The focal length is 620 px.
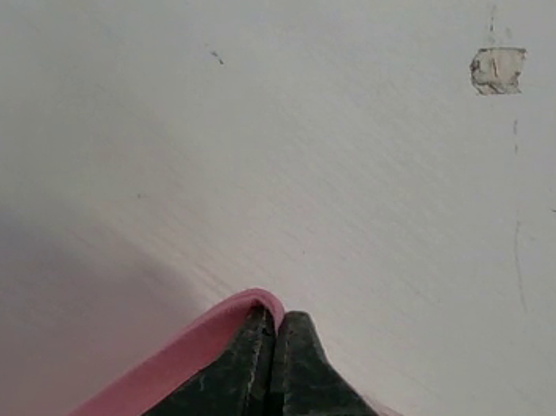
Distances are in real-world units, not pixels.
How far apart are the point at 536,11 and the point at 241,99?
146 mm

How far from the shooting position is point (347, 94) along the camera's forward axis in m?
0.244

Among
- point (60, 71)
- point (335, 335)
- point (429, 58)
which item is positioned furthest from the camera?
point (429, 58)

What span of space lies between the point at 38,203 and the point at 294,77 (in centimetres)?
10.2

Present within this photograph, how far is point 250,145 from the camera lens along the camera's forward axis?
0.753ft

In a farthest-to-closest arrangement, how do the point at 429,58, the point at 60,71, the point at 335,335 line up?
the point at 429,58, the point at 335,335, the point at 60,71

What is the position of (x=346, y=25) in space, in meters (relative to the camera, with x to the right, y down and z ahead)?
(0.027, -0.071, 0.246)

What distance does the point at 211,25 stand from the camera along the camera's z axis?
22.9 cm

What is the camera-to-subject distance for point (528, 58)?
0.274 m

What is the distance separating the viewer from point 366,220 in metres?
0.242

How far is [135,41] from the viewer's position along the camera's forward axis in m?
0.220

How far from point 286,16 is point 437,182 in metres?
0.089

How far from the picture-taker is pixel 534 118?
0.273 meters

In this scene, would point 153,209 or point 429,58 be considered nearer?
point 153,209

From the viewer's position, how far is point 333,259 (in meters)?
0.236

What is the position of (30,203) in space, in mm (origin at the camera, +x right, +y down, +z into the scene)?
(-80, -1, 204)

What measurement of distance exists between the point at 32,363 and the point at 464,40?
21.0 centimetres

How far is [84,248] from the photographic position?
20.8cm

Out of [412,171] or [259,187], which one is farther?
[412,171]

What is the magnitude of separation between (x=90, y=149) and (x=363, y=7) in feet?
0.395

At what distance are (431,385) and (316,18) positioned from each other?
15.3 cm

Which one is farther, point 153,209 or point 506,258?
point 506,258

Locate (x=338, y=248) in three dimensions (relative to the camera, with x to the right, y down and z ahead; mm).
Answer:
(24, 16, 237)
